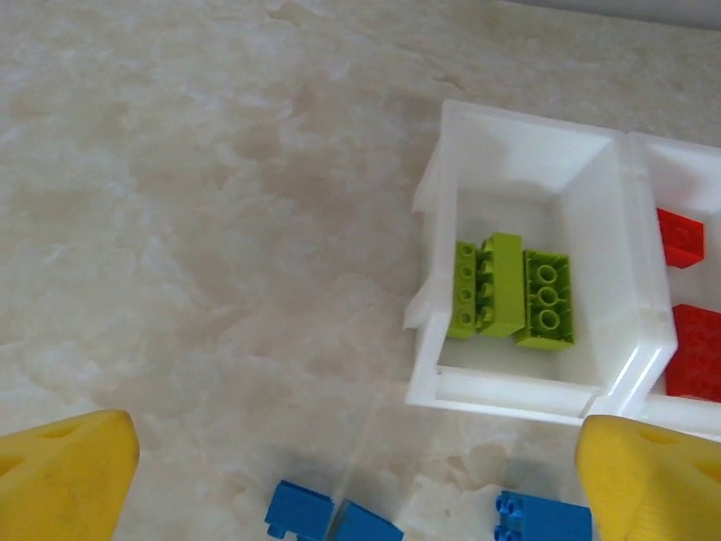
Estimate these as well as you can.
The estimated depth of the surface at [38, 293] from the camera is 281 millimetres.
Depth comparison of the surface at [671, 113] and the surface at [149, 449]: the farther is the surface at [671, 113].
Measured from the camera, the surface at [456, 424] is 281 millimetres away.
